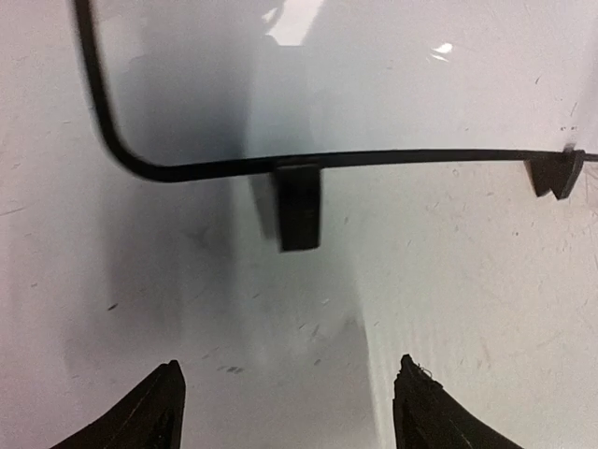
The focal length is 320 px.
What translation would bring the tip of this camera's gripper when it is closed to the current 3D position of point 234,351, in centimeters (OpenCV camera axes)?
(-2.2, -0.1, 2.1)

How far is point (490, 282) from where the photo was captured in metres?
0.136

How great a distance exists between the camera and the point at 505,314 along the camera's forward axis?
13.4 cm

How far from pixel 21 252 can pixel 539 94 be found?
237 millimetres

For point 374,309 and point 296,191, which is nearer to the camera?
point 296,191

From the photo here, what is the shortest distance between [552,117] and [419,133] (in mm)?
86

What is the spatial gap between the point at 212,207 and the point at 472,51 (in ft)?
0.362

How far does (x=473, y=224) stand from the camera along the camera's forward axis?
141mm

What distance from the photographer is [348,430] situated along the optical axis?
0.370 feet

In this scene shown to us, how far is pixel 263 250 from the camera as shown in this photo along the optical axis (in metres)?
0.124

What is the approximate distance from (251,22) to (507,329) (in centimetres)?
17.4

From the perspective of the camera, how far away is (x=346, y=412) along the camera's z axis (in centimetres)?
11.5

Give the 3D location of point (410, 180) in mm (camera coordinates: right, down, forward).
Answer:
(56, -18, 140)

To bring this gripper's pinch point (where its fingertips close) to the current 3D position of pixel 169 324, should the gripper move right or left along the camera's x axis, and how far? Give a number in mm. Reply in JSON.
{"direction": "left", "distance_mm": 47}

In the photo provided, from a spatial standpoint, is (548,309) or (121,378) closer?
(121,378)

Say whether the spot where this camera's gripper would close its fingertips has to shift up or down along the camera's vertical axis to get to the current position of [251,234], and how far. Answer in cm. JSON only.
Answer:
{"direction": "up", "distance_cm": 4.6}

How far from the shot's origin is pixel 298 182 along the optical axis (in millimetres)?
89

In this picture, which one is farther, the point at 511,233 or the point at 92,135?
the point at 511,233

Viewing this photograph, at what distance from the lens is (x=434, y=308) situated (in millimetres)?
129

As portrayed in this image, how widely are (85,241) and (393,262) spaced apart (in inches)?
5.18

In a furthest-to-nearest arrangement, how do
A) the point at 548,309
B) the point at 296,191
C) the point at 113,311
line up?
1. the point at 548,309
2. the point at 113,311
3. the point at 296,191

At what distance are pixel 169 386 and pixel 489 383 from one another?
148 millimetres

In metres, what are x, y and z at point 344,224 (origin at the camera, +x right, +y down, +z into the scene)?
(0.022, 0.003, 0.131)

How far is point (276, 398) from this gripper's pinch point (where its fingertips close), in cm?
2.8

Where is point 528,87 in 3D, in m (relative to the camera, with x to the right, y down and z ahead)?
(0.095, -0.052, 0.095)

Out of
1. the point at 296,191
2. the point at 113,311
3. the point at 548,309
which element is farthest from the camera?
the point at 548,309

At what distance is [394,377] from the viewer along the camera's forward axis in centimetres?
12.0
